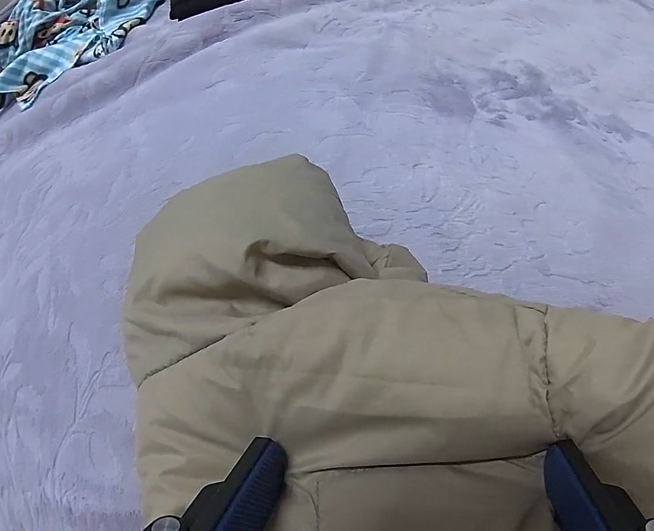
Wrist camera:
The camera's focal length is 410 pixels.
From the camera, how far is the beige puffy jacket @ (443,413)? 0.104 m
How far back from the lens is the plush lavender bedspread @ (476,113)? 0.265 m
distance camera pixel (363,322) 0.122 m
How far away from the viewer does pixel (538,249) sit? 0.206 m
If I'm looking through this camera, how far away is pixel (337,226)? 0.150 m
